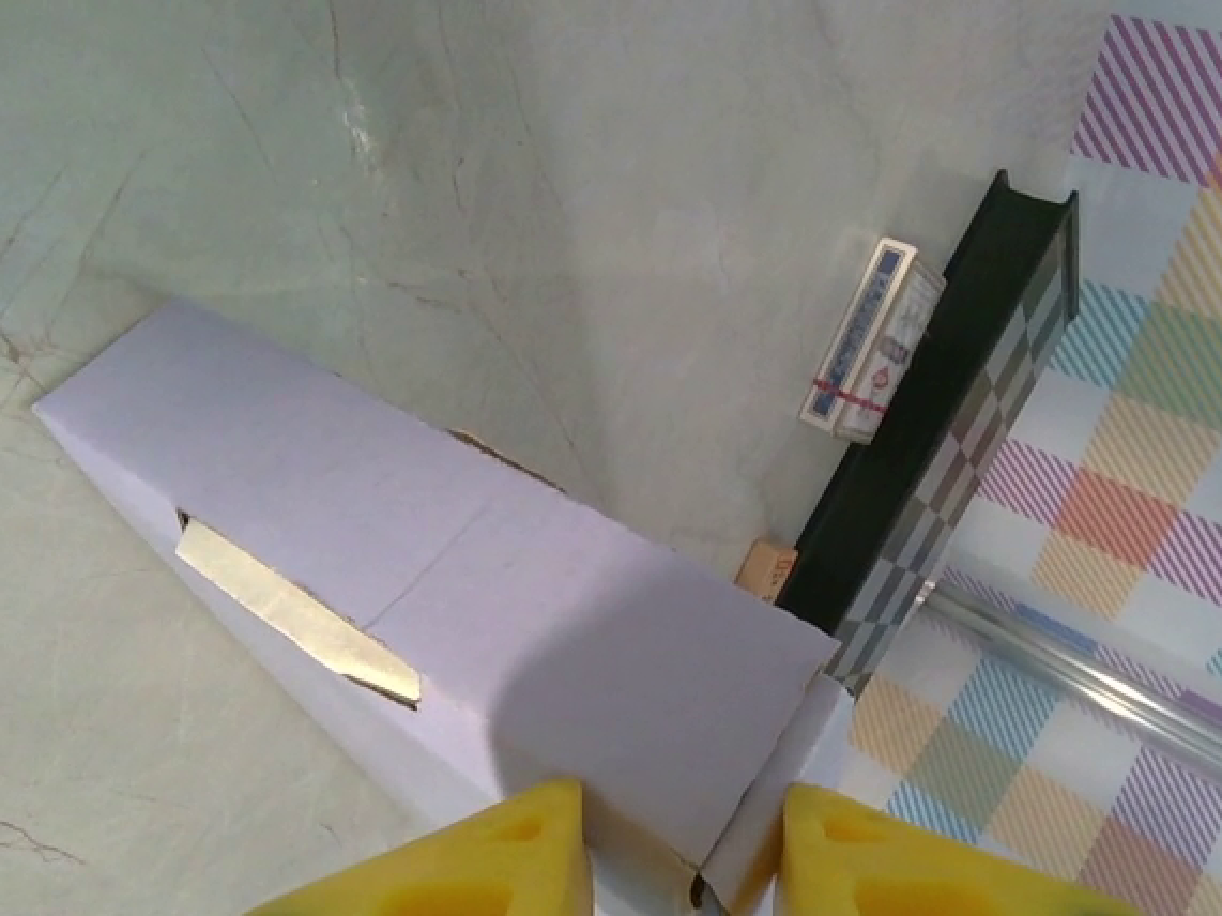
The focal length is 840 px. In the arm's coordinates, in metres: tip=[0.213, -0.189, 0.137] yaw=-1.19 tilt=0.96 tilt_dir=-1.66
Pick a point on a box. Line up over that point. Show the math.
Box: at (568, 647)
Where the gripper would land: (679, 834)
Error right in the picture ≈ 0.007 m (as if seen from straight overhead; perspective puts the point's pixel left of the landing spot)
Error up in the picture ≈ 0.008 m
Picture right, in the arm's axes = (cos(yaw), sin(yaw)) = (cos(-1.19), sin(-1.19)) = (0.372, -0.928)
Picture up, in the arm's axes = (-sin(yaw), cos(yaw)) = (0.928, 0.372)
Move = error right × picture right + error up × picture up = 0.007 × (0.372, -0.928) + 0.008 × (0.928, 0.372) = (0.010, -0.004) m
Target = tip + move = (0.213, -0.189) + (0.010, -0.004) = (0.223, -0.193) m
Distance to move = √(0.010² + (-0.004)²) = 0.011 m
Lined up before moving (within 0.02 m)? 0.011 < 0.02, so yes
